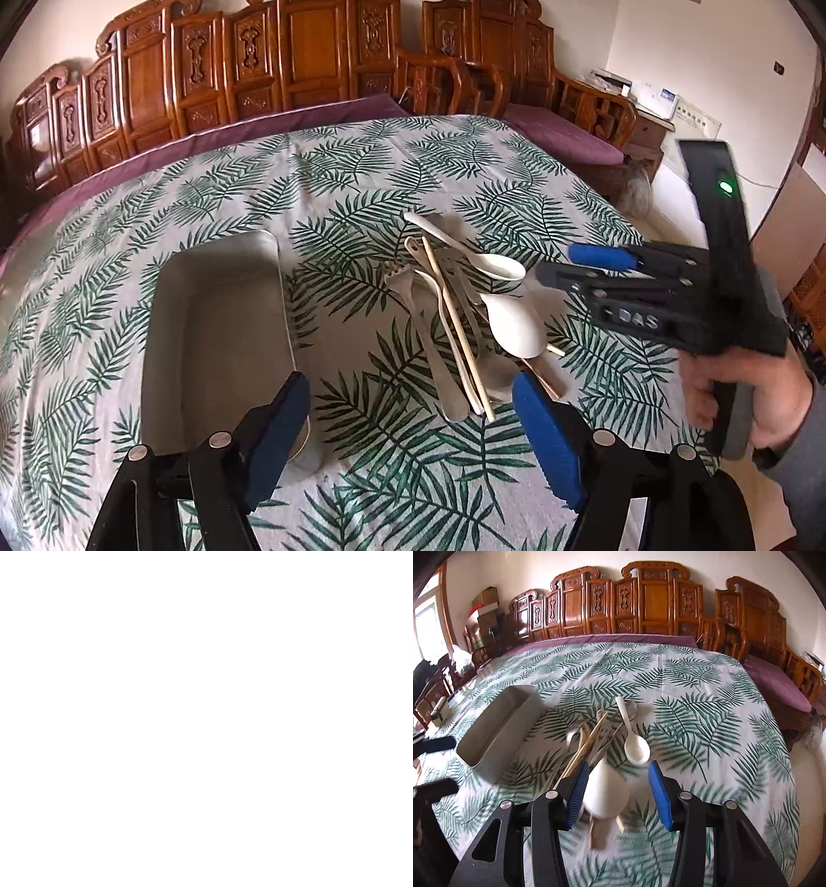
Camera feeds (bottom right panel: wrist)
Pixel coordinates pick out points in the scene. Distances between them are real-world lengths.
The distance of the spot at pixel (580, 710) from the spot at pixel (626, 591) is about 117 centimeters.
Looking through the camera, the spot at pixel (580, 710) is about 30 centimeters away.
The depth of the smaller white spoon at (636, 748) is 23 centimeters.
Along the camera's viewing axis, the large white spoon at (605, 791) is 17 centimeters out.
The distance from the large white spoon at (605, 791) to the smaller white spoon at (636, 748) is 8 centimeters.
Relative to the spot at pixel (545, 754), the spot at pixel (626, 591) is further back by 66 centimeters.
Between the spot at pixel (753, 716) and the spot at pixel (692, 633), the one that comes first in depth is the spot at pixel (753, 716).
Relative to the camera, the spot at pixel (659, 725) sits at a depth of 26 centimeters.
